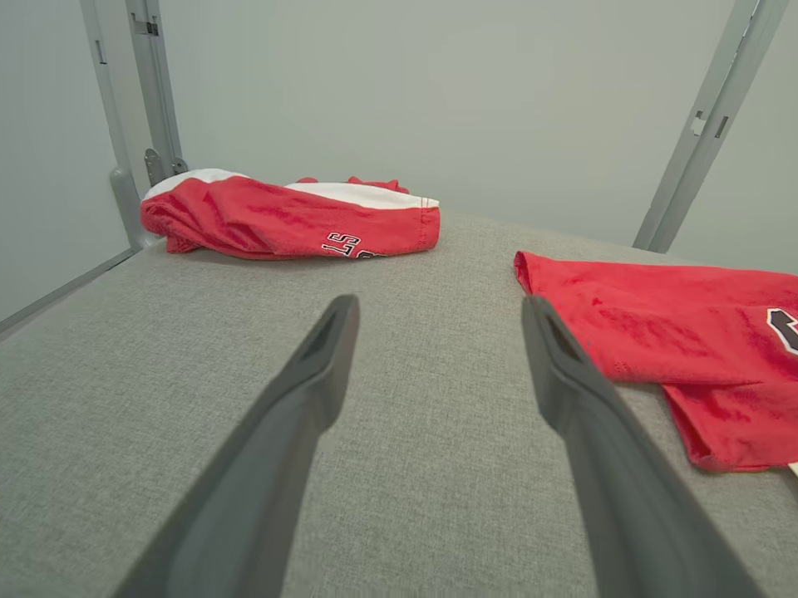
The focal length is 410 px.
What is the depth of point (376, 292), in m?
0.32
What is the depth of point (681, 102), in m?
0.62
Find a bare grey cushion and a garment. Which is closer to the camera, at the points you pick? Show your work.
Bare grey cushion: pixel (60, 443), depth ≈ 19.4 cm
Garment: pixel (233, 214), depth ≈ 31.6 cm
Comparison: 19.4 < 31.6
Closer: bare grey cushion
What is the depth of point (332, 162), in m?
0.76
